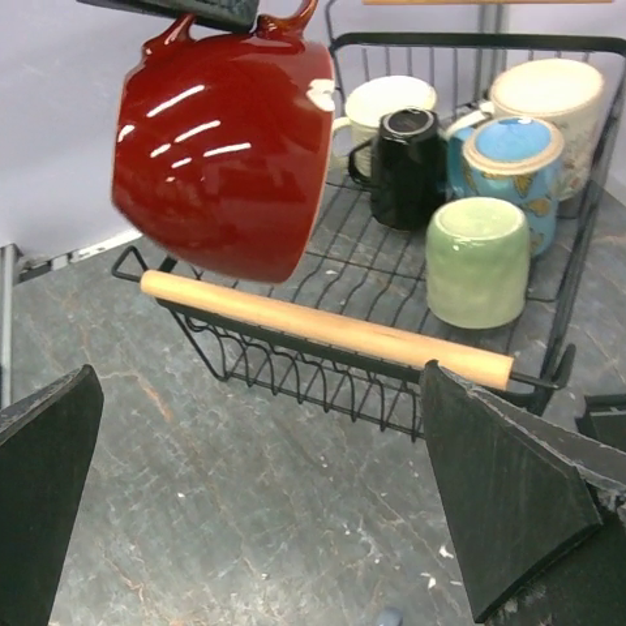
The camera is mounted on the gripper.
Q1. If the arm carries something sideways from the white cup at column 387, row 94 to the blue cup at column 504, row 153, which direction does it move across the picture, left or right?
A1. right

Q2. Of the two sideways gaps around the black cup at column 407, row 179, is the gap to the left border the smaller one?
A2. no

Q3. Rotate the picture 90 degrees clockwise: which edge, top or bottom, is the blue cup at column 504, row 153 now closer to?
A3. bottom

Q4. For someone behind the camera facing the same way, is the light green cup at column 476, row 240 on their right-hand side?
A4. yes

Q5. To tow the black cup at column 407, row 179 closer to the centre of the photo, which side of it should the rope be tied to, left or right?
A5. left

